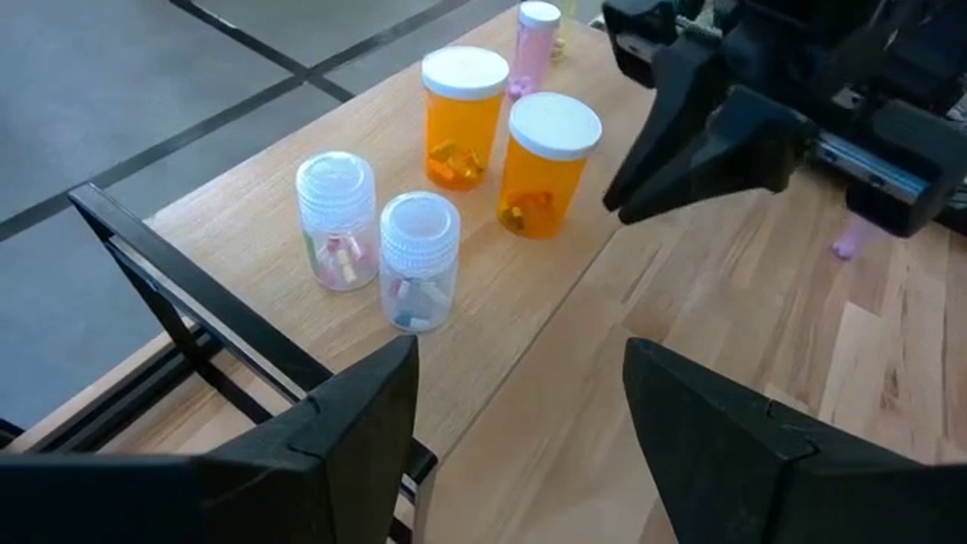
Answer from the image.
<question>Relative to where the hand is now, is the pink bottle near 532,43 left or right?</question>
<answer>Right.</answer>
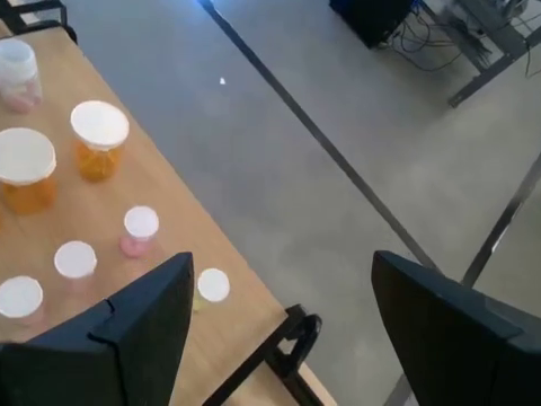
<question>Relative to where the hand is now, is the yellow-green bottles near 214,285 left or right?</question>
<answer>Left.</answer>
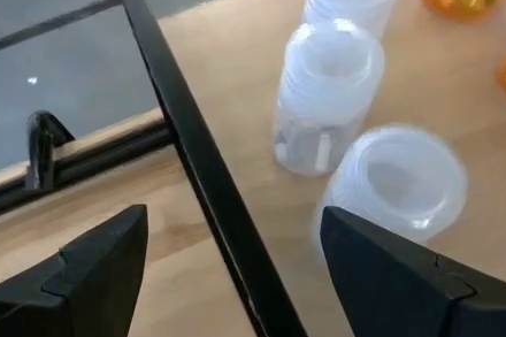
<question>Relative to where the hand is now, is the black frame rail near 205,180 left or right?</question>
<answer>Left.</answer>
